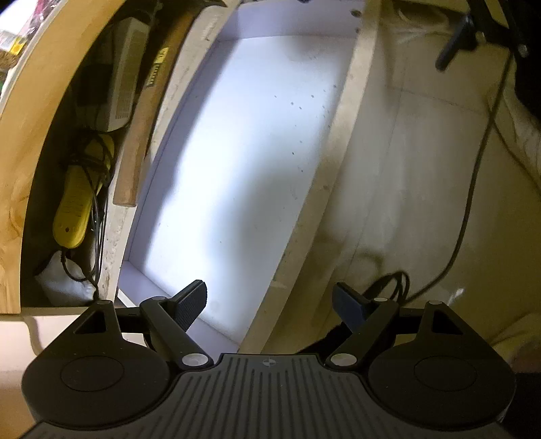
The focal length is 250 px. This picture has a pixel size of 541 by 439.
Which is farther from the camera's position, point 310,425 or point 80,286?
point 80,286

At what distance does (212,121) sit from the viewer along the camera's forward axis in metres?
0.249

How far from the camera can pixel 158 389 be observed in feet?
0.151

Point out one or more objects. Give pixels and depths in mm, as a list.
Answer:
- drawer (237,176): 228 mm

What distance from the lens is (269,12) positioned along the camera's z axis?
19.3 centimetres

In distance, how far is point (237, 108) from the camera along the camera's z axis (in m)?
0.236

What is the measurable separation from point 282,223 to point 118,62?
0.752ft

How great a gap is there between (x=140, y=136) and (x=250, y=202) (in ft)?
0.377

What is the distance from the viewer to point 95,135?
209 mm

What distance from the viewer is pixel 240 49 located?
0.245 m

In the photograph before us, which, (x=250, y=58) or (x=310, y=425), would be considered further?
(x=250, y=58)

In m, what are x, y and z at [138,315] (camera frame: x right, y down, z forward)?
(-0.051, 0.035, 0.085)

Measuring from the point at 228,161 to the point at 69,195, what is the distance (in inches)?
6.70

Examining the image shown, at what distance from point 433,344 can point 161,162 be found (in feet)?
1.015

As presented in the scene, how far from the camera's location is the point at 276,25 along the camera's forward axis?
0.210m

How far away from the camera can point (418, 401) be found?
0.039 metres

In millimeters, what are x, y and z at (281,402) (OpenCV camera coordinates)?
(3, 39, 46)

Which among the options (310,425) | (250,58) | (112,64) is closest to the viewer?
(310,425)
